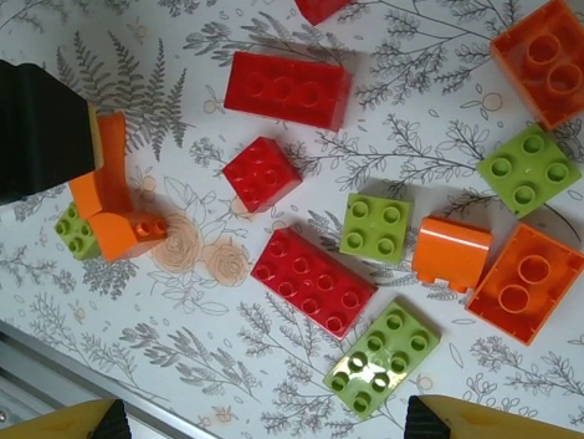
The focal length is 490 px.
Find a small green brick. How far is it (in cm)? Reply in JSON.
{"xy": [527, 172], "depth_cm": 21.7}
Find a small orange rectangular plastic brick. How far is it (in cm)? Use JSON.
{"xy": [536, 269], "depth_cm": 21.9}
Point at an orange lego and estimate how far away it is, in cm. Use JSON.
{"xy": [549, 57], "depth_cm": 21.1}
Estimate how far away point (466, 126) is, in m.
0.243
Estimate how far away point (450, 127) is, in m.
0.246
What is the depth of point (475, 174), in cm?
24.4
